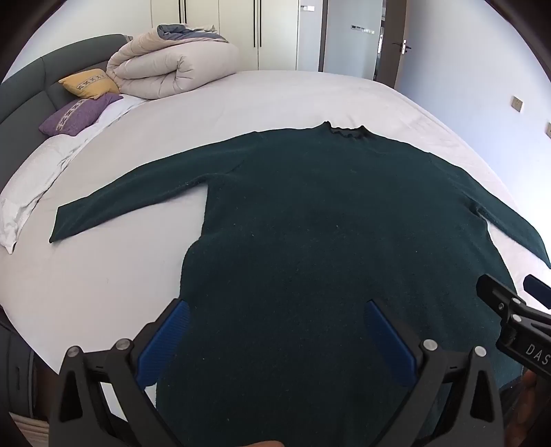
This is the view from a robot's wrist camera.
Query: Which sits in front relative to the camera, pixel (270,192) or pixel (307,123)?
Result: pixel (270,192)
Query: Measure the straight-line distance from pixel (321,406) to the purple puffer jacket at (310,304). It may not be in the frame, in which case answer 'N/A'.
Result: N/A
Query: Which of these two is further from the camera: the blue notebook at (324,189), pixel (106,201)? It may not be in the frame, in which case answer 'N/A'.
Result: N/A
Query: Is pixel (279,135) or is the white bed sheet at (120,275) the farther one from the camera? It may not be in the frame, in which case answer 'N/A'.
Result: pixel (279,135)
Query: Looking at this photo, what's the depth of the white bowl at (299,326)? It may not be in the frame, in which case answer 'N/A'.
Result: N/A
